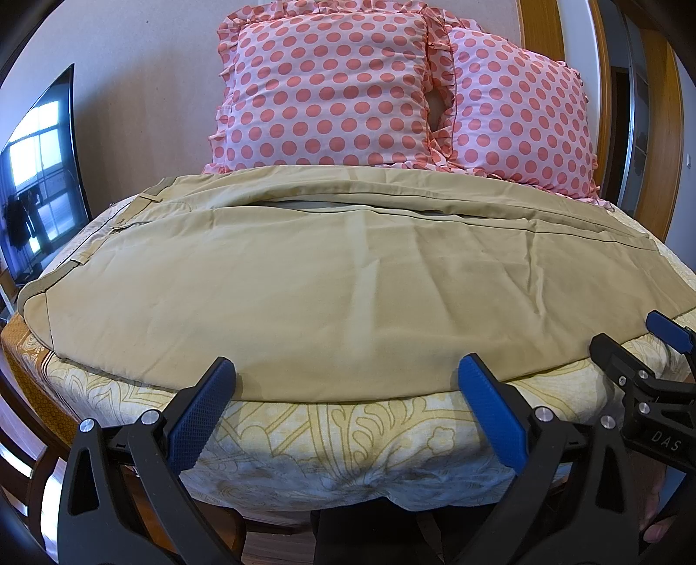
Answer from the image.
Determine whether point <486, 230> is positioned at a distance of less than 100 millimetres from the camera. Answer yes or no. No.
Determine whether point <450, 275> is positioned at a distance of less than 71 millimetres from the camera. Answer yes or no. No.
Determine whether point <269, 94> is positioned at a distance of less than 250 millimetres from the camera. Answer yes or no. No.
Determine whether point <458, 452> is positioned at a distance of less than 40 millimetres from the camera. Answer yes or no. No.
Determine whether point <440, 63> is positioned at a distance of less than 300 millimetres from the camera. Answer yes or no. No.
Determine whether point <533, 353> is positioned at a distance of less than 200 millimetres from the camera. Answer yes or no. Yes.
